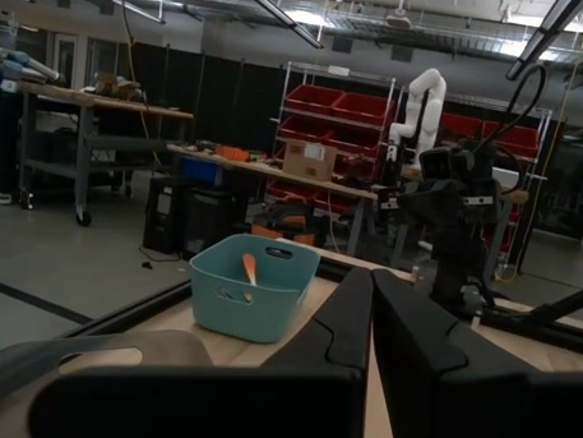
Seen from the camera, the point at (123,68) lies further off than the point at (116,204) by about 0.77 meters.
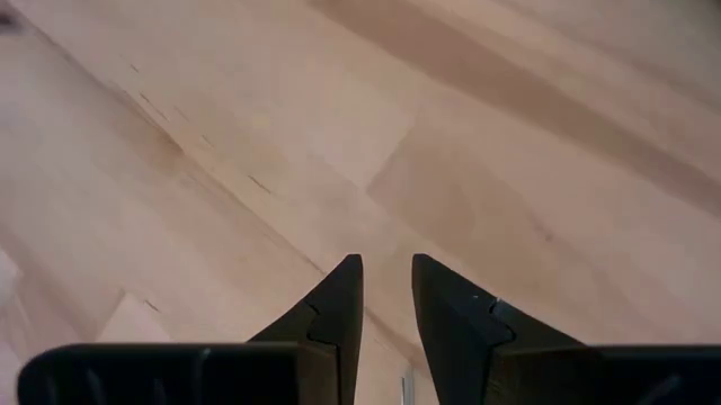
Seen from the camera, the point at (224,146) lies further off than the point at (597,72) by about 0.05 meters.
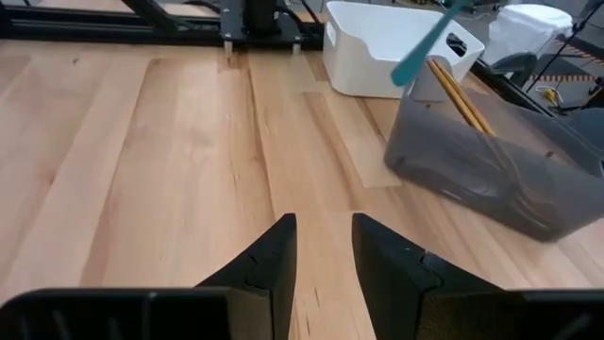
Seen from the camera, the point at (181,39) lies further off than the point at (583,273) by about 0.19 meters.
